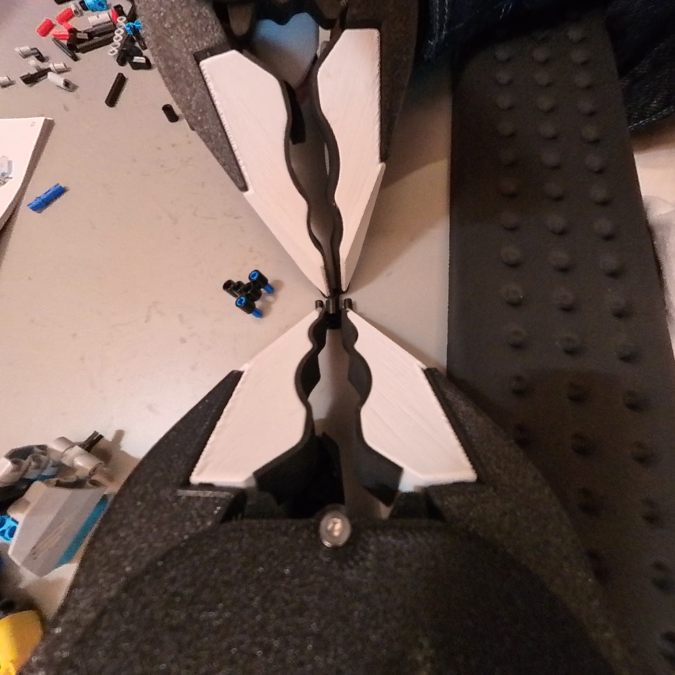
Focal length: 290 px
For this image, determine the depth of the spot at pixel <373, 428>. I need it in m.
roughly 0.075 m
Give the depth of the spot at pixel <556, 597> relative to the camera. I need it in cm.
roughly 4.3 cm
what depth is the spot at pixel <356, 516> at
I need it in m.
roughly 0.133 m
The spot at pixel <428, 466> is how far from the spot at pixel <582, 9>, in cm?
roughly 31.9 cm
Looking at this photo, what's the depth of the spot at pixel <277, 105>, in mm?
roughly 108 mm
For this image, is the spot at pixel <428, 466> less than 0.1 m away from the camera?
yes
